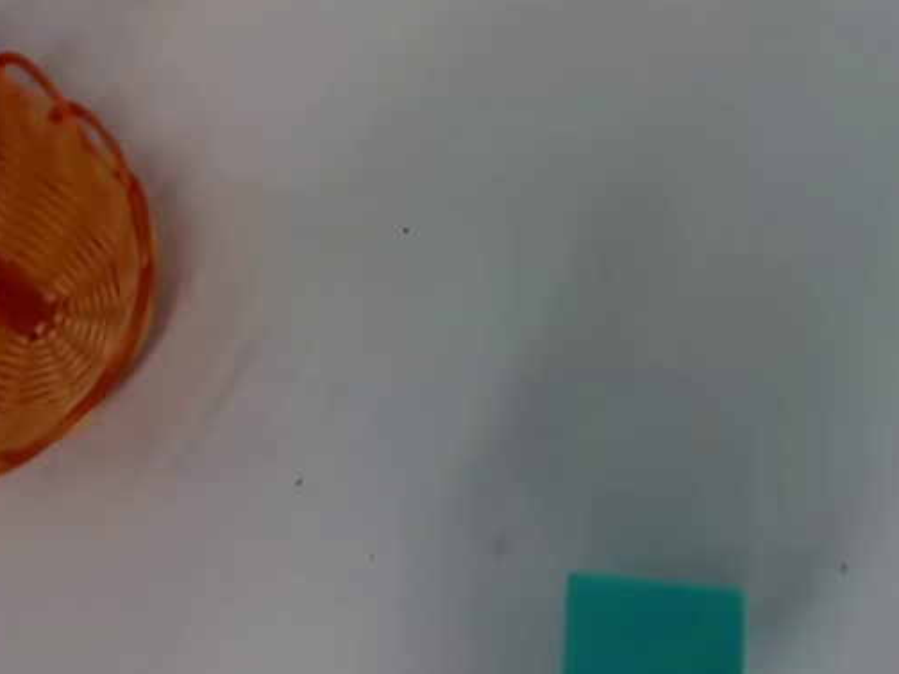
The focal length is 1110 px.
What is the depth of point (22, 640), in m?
0.336
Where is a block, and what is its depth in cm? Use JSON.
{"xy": [655, 644], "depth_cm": 26.8}
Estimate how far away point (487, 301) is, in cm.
32.9
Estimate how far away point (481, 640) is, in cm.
31.6
